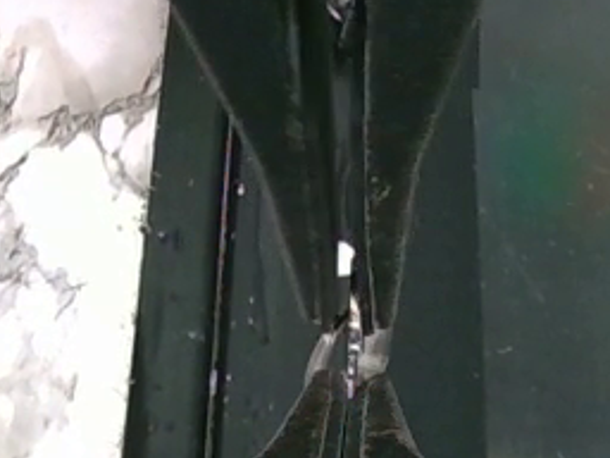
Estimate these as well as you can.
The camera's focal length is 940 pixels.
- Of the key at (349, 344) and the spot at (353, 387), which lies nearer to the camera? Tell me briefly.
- The spot at (353, 387), I think.
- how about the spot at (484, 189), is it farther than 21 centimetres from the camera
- Yes
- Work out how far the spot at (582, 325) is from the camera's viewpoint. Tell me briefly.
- Its depth is about 45.7 centimetres.
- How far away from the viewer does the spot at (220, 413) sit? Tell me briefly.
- Roughly 36.4 centimetres.
